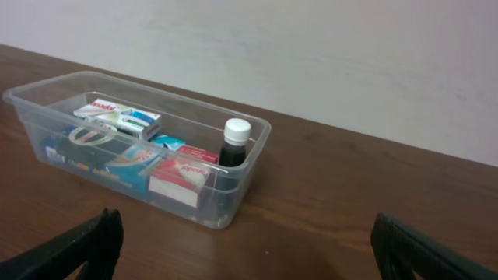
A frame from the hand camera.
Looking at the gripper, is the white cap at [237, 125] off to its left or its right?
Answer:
Measured against the claw, the white cap at [237, 125] lies left.
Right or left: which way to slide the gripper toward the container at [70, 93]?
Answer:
Relative to my fingers, the container at [70, 93] is on my left.
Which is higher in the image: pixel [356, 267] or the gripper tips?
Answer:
In the image, the gripper tips appear higher than pixel [356, 267].
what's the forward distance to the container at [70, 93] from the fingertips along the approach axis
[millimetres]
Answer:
The forward offset of the container at [70, 93] from the gripper's fingertips along the approach axis is 300 millimetres.
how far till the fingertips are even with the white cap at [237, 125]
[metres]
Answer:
To be level with the white cap at [237, 125], the gripper must still advance 0.193 metres.
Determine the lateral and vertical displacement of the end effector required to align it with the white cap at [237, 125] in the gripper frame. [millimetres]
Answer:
The alignment correction needed for the white cap at [237, 125] in the gripper frame is 11 millimetres left and 33 millimetres down.
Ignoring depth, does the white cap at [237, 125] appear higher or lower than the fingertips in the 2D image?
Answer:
In the 2D image, the white cap at [237, 125] appears higher than the fingertips.
